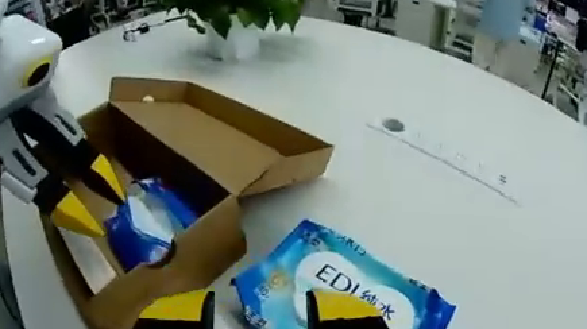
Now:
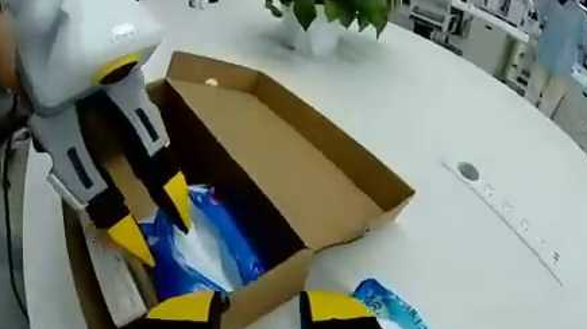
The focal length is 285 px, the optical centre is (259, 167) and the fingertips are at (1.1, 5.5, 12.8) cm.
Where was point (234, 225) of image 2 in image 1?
[181, 203]
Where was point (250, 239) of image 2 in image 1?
[195, 209]
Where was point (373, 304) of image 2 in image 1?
[311, 242]
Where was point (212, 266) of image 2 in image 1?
[163, 230]
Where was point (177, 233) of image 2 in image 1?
[134, 214]
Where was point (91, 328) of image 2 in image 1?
[74, 300]
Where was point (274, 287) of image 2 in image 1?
[211, 230]
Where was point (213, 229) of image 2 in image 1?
[163, 206]
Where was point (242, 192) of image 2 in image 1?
[183, 174]
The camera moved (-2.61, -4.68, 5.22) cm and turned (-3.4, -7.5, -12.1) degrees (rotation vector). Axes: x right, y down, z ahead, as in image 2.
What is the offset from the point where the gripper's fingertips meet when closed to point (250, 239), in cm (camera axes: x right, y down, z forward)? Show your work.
Same point in image 1: (195, 209)
Lens distortion: small
With the camera's turn undone = (195, 209) rotated by (3.4, 7.5, 12.1) degrees = (228, 181)
Parallax in y = 181 − 239 = -58 px
Pixels from centre = 181 − 167 = 14 px
Depth = (focal length × move down − pixels from centre × move ahead) ÷ parallax = (285 × (-4.68) − 14 × 5.22) ÷ (-58) = (-1333.8 − 73.08) ÷ (-58) = -1406.88 ÷ (-58) = 24.3 cm
Right of the camera = (x − centre x) × depth ÷ focal length = (250 − 259) × 24.3 ÷ 285 = -0.8 cm
Down from the camera = (y − centre y) × depth ÷ focal length = (239 − 167) × 24.3 ÷ 285 = 6.1 cm
Offset = (right, down, depth) − fingertips = (-0.8, 6.1, 24.3) − (1.1, 5.5, 12.8) = (-1.9, 0.6, 11.5) cm
Would closing now pinch that exact spot? no
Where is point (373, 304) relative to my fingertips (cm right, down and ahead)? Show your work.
Same point in image 1: (311, 242)
Lens distortion: too large to triangulate
Estimated depth ≈ 19.9 cm
Right of the camera ≈ 9.3 cm
Down from the camera ≈ 11.2 cm
Offset = (right, down, depth) − fingertips = (9.3, 11.2, 19.9) − (1.1, 5.5, 12.8) = (8.2, 5.7, 7.1) cm
Would closing now pinch that exact spot? no
